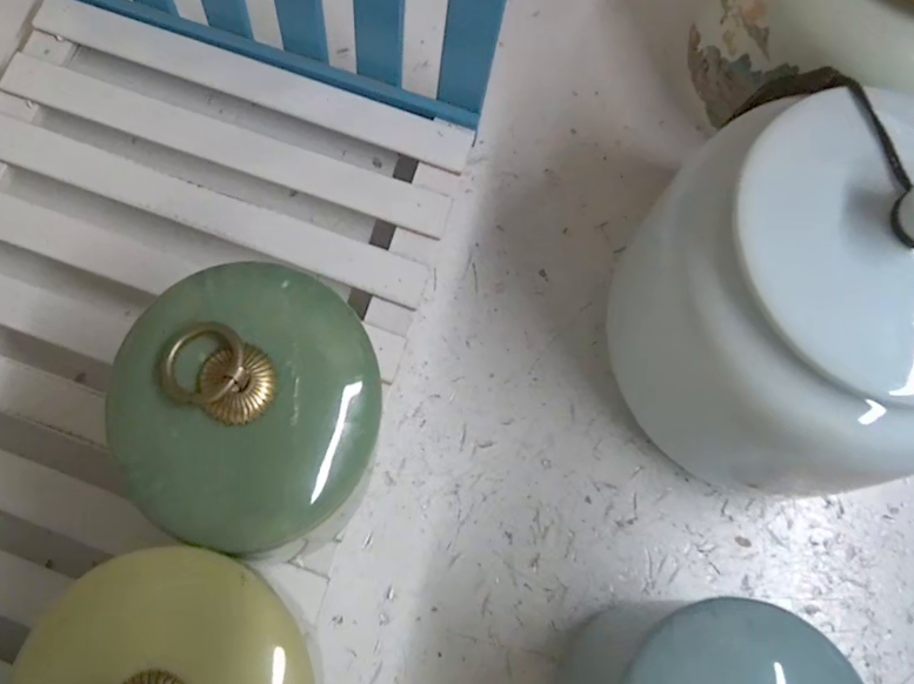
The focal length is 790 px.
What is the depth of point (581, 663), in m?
0.275
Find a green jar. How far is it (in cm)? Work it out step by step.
Pixel: (246, 386)
Endpoints: (113, 375), (375, 440)
Span in the image = √((375 − 113)² + (440 − 375)²) = 270 px
Actual span ≈ 7.5 cm
Depth = focal length × actual span / span in the image = 790 × 7.5 / 270 = 21.9 cm
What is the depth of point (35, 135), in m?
0.353
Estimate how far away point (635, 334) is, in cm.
28.8
